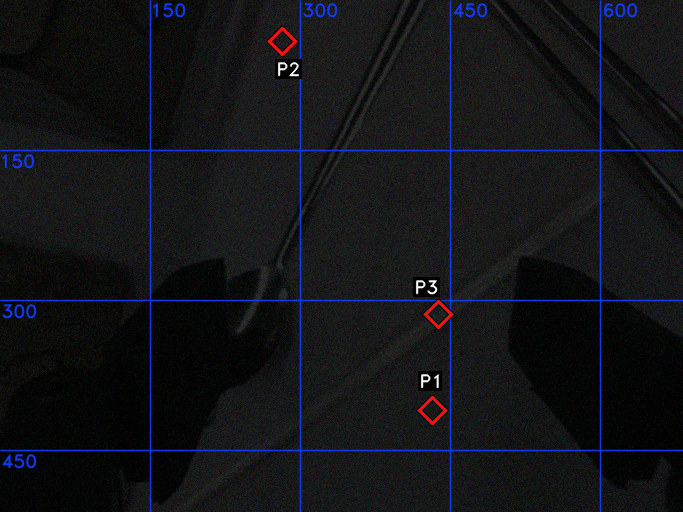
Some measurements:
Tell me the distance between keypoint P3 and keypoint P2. ~134 mm
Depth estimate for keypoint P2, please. ~200 mm
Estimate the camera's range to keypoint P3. ~182 mm
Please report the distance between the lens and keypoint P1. ~178 mm
